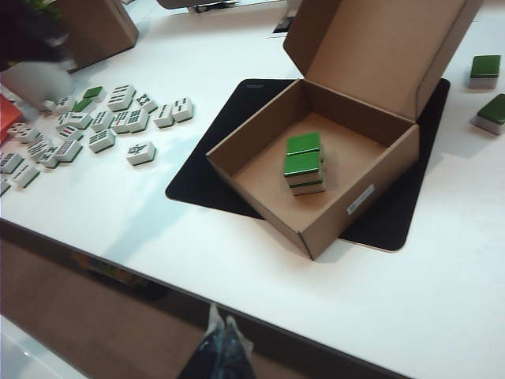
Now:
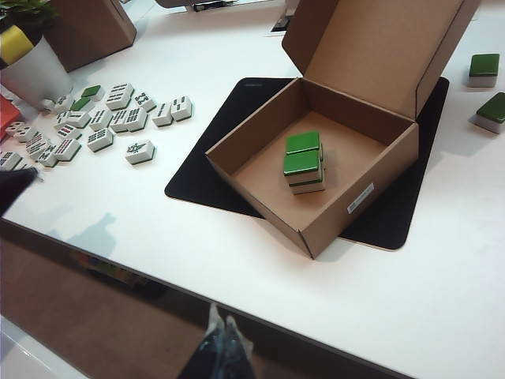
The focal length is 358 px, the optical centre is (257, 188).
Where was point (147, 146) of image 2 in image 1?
[149, 147]
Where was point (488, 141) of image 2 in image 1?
[488, 143]
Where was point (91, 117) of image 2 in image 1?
[92, 118]
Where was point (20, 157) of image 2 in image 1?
[22, 158]
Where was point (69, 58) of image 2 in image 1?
[71, 59]
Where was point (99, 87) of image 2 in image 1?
[101, 88]
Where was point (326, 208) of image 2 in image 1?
[326, 208]
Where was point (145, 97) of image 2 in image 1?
[146, 98]
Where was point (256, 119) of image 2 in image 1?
[257, 120]
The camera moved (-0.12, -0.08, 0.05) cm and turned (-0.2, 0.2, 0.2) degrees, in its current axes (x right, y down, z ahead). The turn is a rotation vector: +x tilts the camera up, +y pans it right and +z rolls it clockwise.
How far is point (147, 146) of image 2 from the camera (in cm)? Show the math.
In image 1: (149, 147)
Lens distortion: small
Without the rotation = (149, 147) rotated by (0.2, -0.2, -0.2) degrees = (147, 146)
Disparity in x = 147 − 147 = 0 px, too small to triangulate
Depth by eye ≈ 62.9 cm
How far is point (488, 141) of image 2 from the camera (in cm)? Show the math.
In image 1: (488, 143)
Lens distortion: small
Without the rotation = (488, 143) rotated by (0.2, -0.2, -0.2) degrees = (486, 141)
Disparity in x = 486 − 488 = -2 px, too small to triangulate
Depth by eye ≈ 42.7 cm
